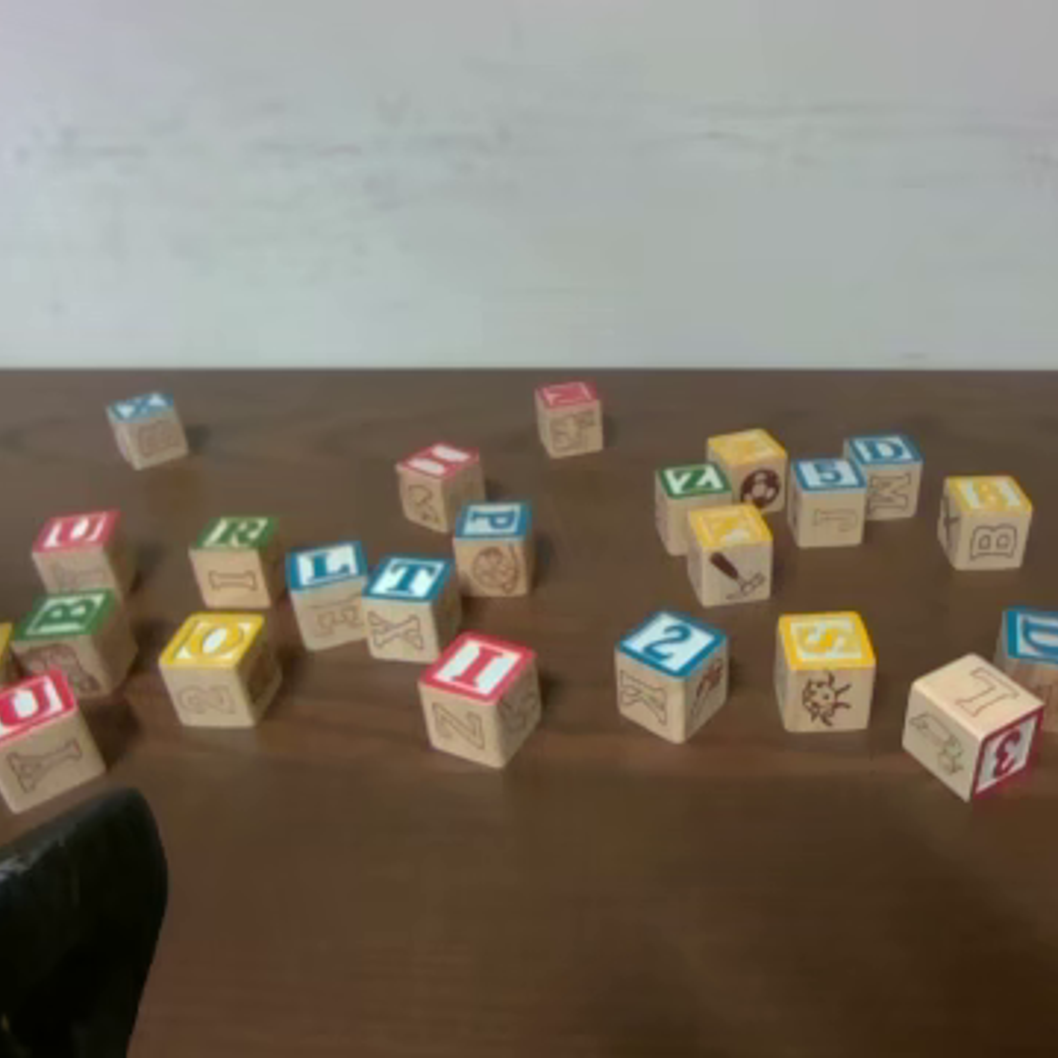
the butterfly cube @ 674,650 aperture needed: 1.6 inches
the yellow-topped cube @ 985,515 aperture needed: 1.5 inches
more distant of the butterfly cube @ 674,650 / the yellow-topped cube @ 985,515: the yellow-topped cube
